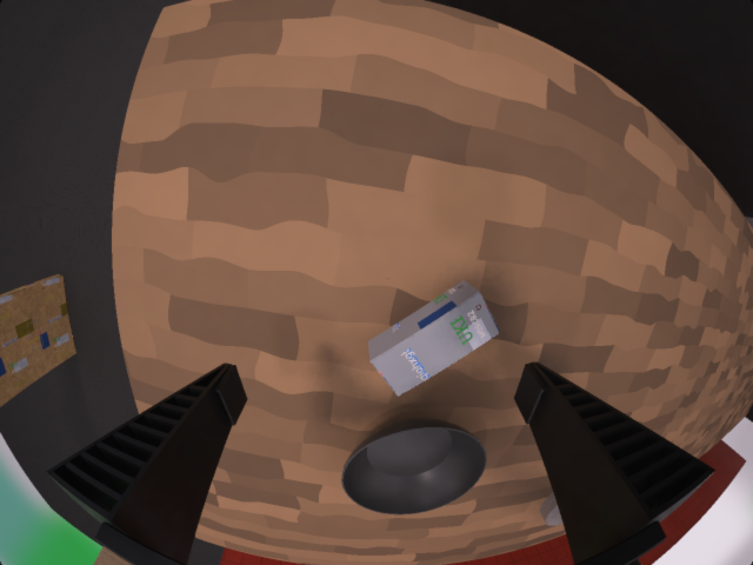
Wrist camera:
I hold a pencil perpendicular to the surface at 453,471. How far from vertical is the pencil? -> 53°
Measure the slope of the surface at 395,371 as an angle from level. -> 0°
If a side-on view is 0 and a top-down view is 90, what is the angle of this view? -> 76°
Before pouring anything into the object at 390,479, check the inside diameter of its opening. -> 9 centimetres
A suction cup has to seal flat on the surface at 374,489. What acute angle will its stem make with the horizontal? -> 35°
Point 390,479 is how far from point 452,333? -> 13 centimetres
